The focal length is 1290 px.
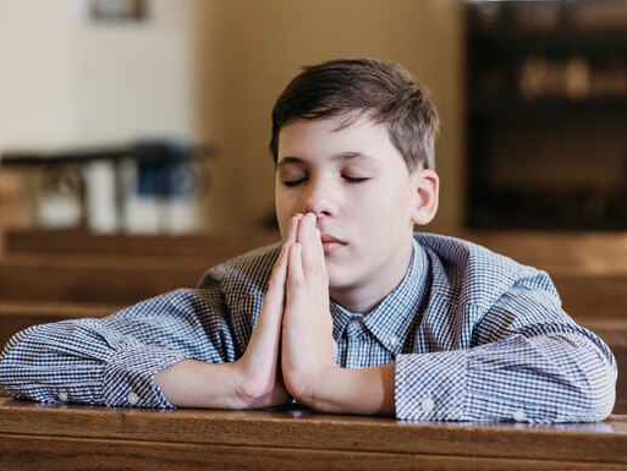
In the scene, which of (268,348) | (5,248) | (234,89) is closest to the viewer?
(268,348)

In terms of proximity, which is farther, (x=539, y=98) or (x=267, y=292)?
(x=539, y=98)

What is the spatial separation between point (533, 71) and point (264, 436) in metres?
7.54

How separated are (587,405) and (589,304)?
4.83 feet

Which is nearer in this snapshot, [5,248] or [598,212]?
[5,248]

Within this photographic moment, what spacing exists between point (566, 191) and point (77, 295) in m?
6.07

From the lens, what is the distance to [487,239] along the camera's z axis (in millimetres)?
4301

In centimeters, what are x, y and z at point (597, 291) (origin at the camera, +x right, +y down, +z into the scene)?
(62, 12, 284)

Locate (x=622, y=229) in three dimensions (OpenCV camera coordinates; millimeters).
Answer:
(2045, -40, 8524)

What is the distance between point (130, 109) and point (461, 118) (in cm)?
223

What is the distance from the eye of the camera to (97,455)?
1371 millimetres

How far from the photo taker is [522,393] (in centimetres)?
141

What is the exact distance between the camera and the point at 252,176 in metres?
9.44

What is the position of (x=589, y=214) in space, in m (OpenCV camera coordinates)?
(1.85, -0.14, 8.62)

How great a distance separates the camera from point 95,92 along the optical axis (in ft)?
24.6

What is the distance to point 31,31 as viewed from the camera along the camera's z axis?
246 inches

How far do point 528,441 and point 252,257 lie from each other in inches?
25.3

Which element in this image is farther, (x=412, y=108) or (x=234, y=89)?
(x=234, y=89)

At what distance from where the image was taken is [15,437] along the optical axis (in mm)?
1399

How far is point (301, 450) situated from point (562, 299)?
5.33 feet

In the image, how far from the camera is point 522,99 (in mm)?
8534

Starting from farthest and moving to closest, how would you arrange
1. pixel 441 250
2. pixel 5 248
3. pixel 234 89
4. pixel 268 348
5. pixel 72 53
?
pixel 234 89
pixel 72 53
pixel 5 248
pixel 441 250
pixel 268 348

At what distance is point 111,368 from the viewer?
154 centimetres
